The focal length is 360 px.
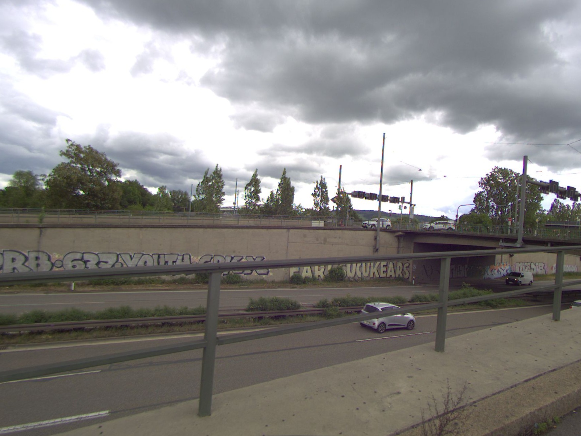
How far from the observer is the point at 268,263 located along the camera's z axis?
124 feet

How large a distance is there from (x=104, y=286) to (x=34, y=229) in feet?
22.0

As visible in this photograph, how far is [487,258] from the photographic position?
59.3 metres

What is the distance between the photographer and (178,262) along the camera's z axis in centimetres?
3305

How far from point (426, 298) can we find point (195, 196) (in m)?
35.0

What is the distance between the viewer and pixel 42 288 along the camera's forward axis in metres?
25.9

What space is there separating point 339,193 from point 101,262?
123 ft

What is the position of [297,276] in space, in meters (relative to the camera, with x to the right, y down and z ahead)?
(0.76, 6.04, 38.44)

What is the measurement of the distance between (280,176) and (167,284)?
3166cm

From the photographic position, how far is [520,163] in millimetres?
35534

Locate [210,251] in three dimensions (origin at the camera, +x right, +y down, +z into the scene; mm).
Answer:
(-7734, 3071, 34600)

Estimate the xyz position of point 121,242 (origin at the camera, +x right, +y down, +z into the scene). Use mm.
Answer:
(-14329, 2036, 30692)

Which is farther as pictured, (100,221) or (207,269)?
(207,269)

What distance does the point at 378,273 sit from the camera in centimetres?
4575

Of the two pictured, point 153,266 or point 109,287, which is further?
point 153,266

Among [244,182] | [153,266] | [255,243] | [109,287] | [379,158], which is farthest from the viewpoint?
[244,182]

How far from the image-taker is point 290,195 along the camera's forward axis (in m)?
51.3

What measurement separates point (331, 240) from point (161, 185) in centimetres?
2125

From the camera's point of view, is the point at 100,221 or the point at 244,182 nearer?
the point at 100,221

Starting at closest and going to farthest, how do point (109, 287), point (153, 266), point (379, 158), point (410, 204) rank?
1. point (109, 287)
2. point (153, 266)
3. point (379, 158)
4. point (410, 204)

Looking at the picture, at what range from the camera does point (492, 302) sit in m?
31.7

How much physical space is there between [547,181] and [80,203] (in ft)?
160

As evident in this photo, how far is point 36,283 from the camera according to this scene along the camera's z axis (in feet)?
88.0
